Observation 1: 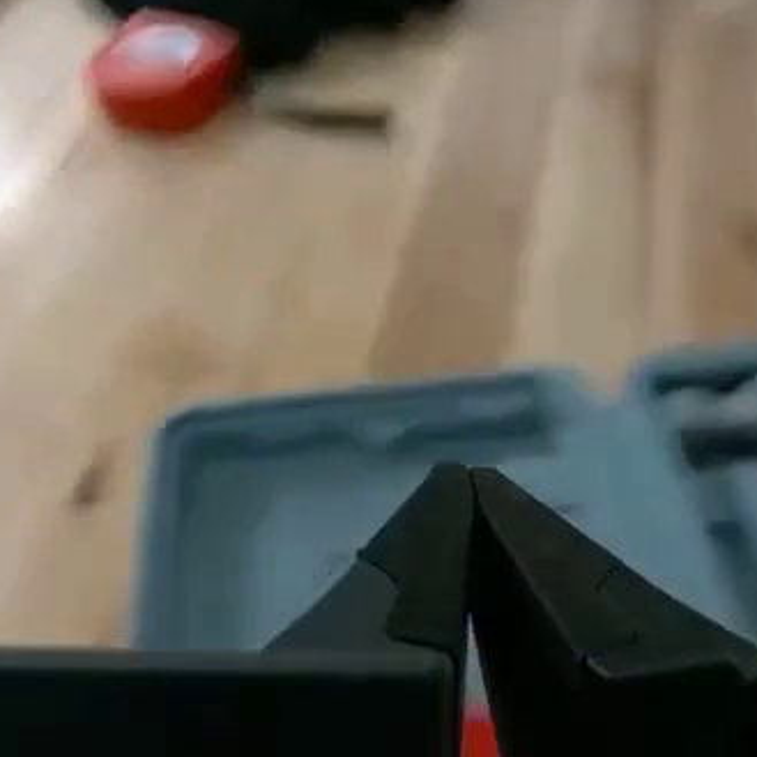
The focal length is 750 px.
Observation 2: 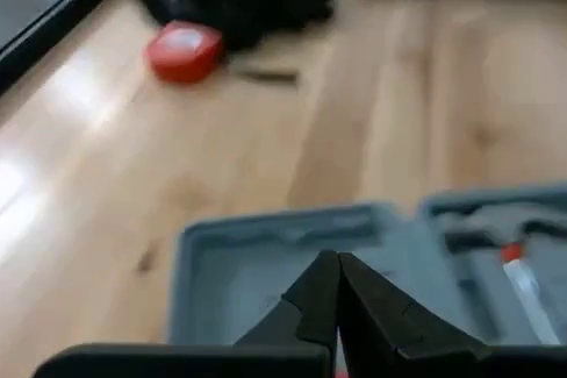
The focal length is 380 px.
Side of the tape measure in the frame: left.
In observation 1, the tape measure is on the left.
